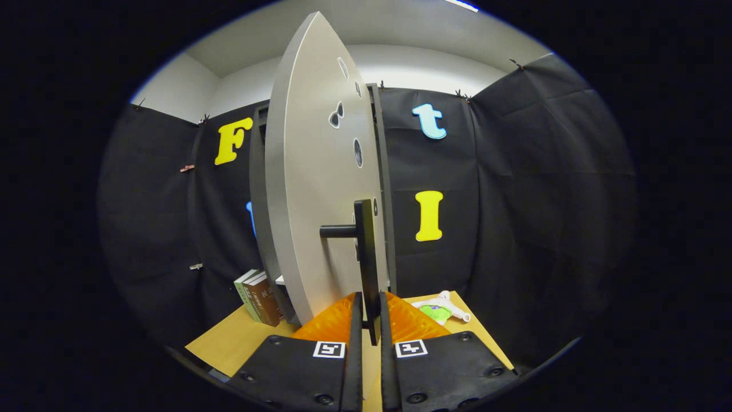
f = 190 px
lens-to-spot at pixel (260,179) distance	0.46 m
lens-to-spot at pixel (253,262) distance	0.86 m
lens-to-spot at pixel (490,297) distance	0.84 m
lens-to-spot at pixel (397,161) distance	0.92 m
